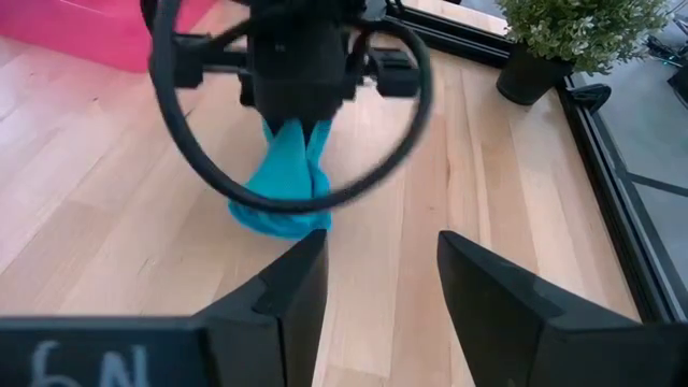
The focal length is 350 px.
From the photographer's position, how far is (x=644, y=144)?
2247 mm

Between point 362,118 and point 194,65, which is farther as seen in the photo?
point 362,118

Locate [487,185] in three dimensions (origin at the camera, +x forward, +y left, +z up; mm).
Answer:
(401, -166, 9)

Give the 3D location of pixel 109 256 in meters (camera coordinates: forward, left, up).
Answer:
(0.264, 0.178, -0.048)

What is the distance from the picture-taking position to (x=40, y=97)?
338 millimetres

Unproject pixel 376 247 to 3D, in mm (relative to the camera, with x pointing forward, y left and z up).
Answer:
(320, -31, -50)

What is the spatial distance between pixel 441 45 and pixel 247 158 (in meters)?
0.382

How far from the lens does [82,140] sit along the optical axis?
319 millimetres

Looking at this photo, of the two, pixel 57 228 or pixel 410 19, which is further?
pixel 410 19

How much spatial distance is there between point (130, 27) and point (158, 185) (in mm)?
171

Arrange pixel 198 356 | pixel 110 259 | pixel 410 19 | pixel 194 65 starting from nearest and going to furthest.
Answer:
pixel 198 356 → pixel 194 65 → pixel 110 259 → pixel 410 19

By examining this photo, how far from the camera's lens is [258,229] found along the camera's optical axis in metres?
0.289

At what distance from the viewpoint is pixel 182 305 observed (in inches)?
10.05

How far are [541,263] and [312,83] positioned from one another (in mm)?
297

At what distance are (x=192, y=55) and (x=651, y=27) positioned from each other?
1.555ft

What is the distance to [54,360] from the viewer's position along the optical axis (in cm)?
3.7

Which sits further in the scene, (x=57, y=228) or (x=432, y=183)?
(x=432, y=183)

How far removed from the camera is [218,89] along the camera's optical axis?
0.398 meters

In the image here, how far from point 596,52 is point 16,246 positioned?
56.5 cm

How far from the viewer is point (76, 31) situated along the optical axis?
1.162 ft

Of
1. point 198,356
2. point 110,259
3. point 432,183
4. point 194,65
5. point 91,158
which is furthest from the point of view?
point 432,183

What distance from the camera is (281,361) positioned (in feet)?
0.200

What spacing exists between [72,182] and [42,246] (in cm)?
6.1
